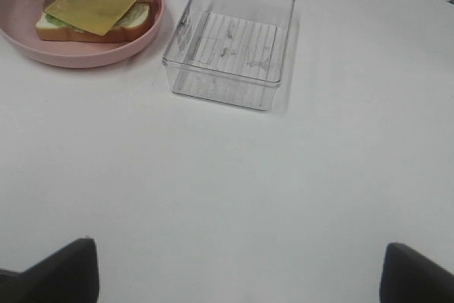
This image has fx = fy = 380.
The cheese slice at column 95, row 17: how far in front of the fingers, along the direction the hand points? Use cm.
Close to 40.5 cm.

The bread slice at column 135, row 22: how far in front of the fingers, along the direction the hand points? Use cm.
Close to 41.2 cm.

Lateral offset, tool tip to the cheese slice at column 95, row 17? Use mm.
172 mm to the left or so.

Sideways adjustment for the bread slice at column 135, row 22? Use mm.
About 126 mm to the left.

